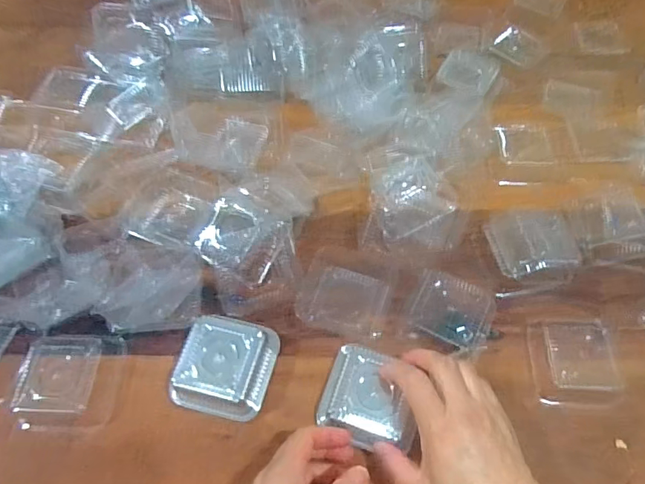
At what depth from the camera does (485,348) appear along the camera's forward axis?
17.54 inches

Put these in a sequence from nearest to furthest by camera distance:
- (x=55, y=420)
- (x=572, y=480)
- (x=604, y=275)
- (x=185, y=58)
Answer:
(x=572, y=480) < (x=55, y=420) < (x=604, y=275) < (x=185, y=58)

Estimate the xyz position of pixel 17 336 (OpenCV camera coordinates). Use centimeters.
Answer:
(-27.8, 8.6, 44.9)

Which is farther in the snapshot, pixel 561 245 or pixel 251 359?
pixel 561 245

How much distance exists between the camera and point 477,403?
363mm

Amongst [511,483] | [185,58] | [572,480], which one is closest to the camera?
[511,483]

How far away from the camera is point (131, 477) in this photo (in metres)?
0.413

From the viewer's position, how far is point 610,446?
40.2 centimetres

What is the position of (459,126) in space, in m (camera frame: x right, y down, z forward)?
(0.156, -0.131, 0.530)

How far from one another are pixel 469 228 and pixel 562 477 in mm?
240

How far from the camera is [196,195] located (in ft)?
1.669

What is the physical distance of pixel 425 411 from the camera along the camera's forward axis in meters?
0.351

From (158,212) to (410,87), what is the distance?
12.07 inches

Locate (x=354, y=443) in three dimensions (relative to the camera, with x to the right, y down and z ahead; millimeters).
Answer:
(28, 172, 405)

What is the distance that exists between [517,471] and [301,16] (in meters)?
0.568

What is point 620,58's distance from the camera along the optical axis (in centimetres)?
58.7

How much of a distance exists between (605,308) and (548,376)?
0.093 meters

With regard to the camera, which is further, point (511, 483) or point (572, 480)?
point (572, 480)

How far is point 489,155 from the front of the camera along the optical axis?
522 mm

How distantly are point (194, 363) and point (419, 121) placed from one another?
339 mm

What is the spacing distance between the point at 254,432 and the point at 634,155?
509 mm

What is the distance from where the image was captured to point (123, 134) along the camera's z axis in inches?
20.68

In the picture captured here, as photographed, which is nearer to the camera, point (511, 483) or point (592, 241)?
point (511, 483)
